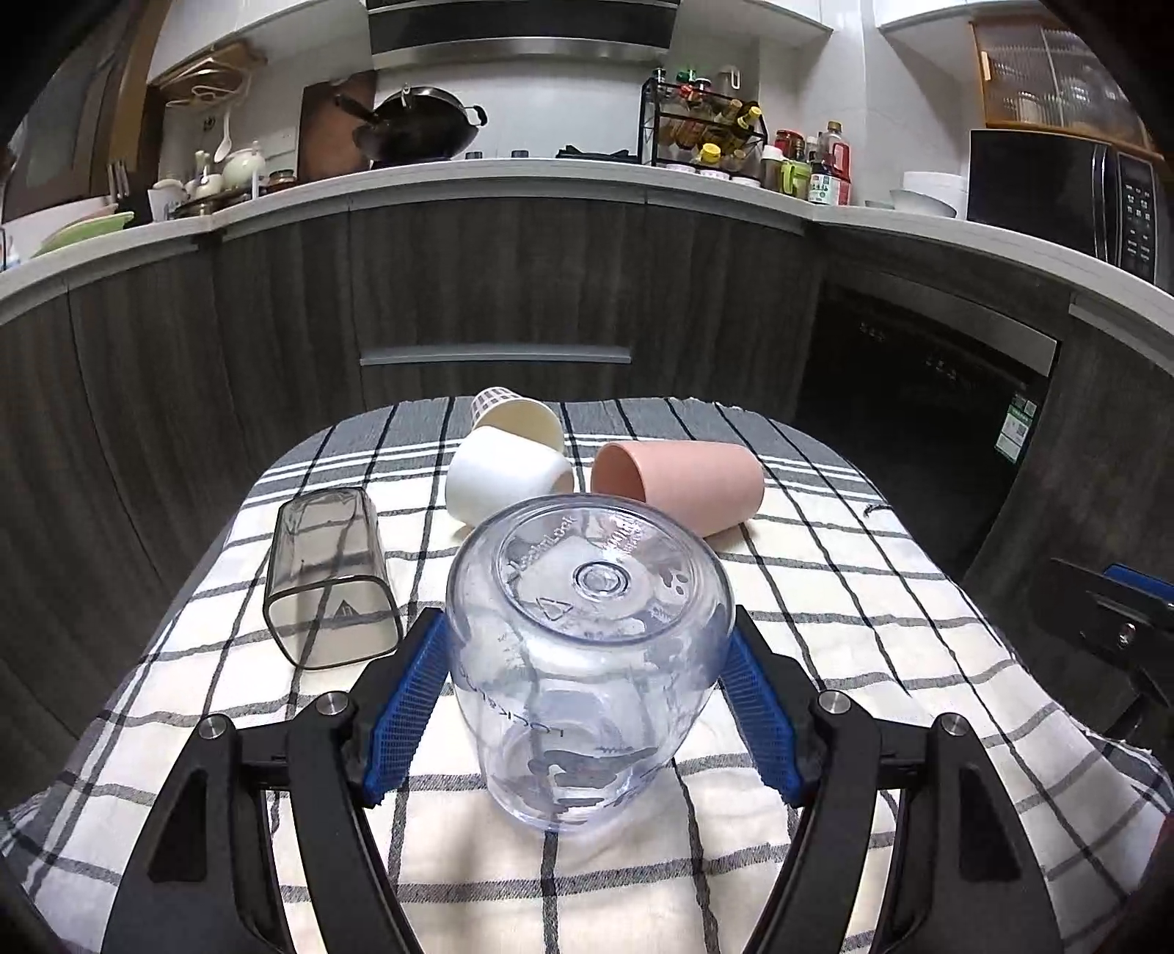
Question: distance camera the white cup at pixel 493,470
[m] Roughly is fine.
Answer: I'd estimate 0.26 metres.

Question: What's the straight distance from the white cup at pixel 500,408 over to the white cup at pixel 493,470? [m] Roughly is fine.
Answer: 0.07 metres or so.

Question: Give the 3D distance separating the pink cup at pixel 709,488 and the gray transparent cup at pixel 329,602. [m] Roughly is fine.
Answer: Approximately 0.22 metres.

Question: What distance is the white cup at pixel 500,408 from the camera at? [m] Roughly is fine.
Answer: The depth is 0.31 metres.

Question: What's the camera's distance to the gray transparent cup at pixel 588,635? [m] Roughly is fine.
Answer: The camera is 0.08 metres from the gray transparent cup at pixel 588,635.

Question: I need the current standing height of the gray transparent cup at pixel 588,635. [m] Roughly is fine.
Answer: I'd say 0.12 metres.

